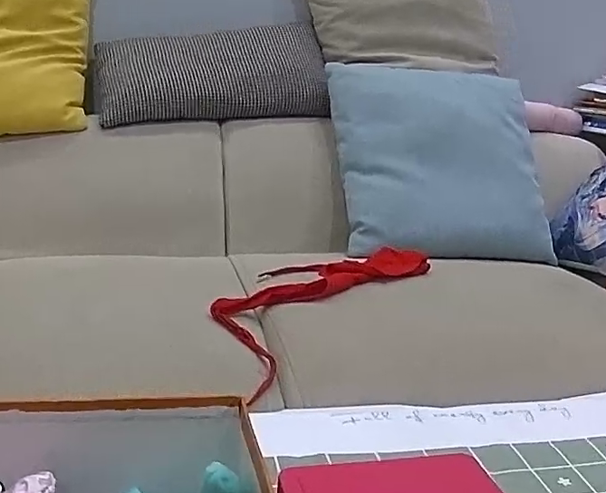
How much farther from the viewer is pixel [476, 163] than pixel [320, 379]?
~53 cm
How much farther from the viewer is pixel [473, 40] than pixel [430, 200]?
~24 cm
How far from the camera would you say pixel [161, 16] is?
~144 cm
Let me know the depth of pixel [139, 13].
~143 cm
